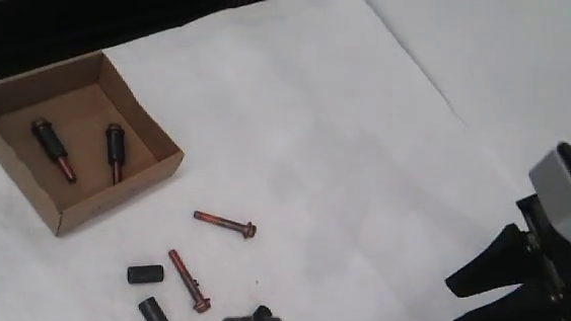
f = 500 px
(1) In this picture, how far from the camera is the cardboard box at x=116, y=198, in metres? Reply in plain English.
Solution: The estimated depth of the cardboard box at x=116, y=198 from the camera is 0.493m.
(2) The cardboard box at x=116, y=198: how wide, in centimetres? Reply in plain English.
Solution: Edge to edge, the cardboard box at x=116, y=198 spans 15.1cm.
